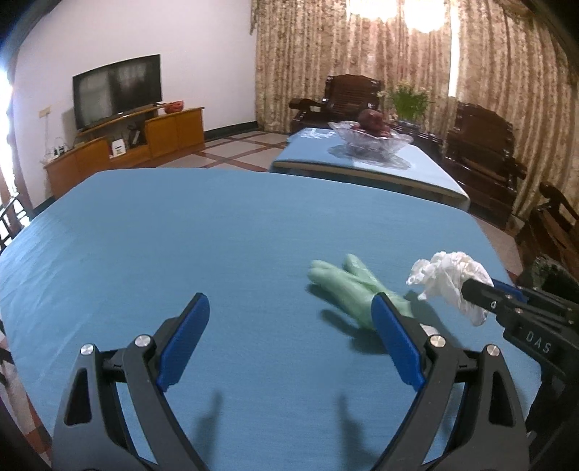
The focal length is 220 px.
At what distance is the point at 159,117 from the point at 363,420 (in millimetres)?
2812

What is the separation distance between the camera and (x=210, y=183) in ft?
1.48

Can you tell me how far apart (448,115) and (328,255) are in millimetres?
2637

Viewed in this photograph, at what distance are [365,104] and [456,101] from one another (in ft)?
3.64

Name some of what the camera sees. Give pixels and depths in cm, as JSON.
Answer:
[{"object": "green glove", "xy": [347, 286], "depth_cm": 19.6}, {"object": "blue tablecloth", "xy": [181, 232], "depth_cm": 31.0}]

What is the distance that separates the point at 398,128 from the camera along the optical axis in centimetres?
174.8

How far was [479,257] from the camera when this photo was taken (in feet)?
0.88

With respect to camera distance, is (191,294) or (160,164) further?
(160,164)

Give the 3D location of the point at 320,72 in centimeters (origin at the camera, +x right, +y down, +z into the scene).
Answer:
(40.7, -228.6, 243.8)

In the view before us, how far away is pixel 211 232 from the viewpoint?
31.0 centimetres

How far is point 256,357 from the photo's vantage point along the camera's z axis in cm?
16.9

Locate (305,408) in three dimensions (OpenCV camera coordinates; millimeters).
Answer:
(11, 130, 133)

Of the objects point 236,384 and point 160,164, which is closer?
point 236,384

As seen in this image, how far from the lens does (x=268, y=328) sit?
0.635 feet

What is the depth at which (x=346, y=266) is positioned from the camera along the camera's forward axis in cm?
24.1

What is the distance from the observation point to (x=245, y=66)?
110.74 inches

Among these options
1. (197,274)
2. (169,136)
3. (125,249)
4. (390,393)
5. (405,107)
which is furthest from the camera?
(169,136)

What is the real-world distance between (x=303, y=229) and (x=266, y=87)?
3716 millimetres
